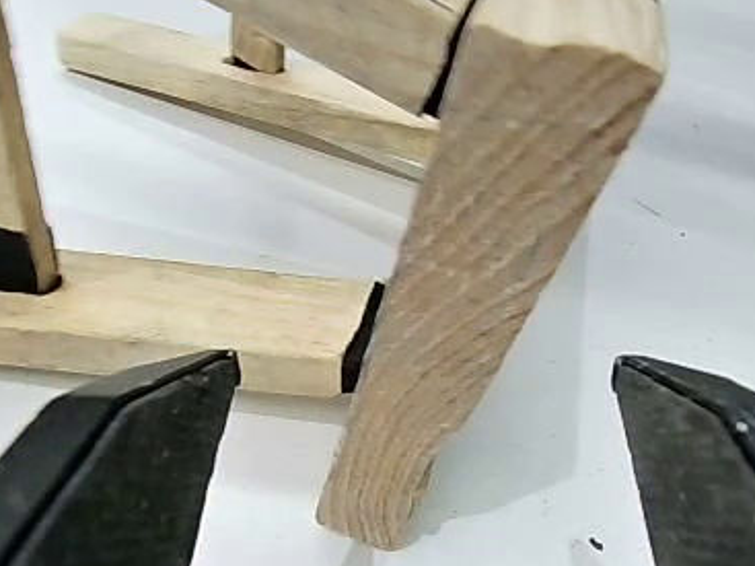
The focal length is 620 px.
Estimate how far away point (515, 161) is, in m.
0.085
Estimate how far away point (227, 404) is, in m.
0.098
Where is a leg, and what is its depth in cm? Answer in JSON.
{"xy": [556, 77], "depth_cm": 7.6}
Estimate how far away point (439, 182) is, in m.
0.090
